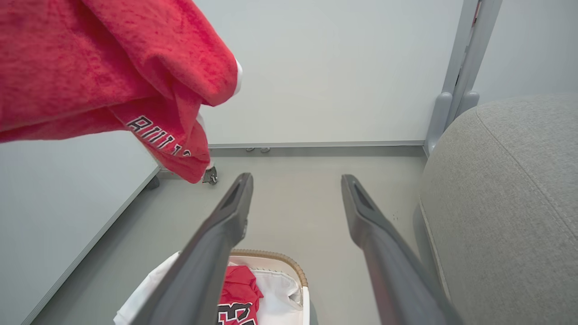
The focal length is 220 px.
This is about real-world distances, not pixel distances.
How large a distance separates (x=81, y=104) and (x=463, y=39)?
0.744 metres

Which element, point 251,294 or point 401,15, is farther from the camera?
point 401,15

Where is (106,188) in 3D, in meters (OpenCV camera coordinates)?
(-0.558, 0.031, 0.660)

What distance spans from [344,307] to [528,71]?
0.749 metres

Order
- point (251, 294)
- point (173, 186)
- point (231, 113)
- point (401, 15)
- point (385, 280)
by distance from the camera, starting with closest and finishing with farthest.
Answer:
point (385, 280) → point (251, 294) → point (401, 15) → point (231, 113) → point (173, 186)

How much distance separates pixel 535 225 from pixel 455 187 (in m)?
0.134

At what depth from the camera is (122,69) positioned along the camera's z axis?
0.133 meters

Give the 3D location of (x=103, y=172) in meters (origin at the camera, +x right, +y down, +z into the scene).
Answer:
(-0.559, -0.017, 0.650)

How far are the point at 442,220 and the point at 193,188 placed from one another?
822 millimetres

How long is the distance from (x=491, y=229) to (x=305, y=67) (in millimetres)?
576

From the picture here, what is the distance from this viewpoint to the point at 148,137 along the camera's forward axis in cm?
15.8

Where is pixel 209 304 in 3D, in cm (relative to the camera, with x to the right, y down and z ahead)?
(-2.3, 3.7, 6.4)

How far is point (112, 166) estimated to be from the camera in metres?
0.680

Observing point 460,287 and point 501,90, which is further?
point 501,90

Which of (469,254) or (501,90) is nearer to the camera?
(469,254)

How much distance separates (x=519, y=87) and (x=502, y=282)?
62.2 cm

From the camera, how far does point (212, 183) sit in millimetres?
851

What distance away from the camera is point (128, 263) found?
66.7 cm

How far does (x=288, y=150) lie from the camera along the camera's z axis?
96.0 cm

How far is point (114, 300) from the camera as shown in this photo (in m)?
0.579

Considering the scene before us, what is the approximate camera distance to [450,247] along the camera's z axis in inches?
13.71

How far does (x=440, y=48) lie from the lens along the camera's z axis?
21.48 inches

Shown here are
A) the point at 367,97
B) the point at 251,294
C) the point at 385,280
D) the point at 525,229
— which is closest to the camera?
the point at 385,280
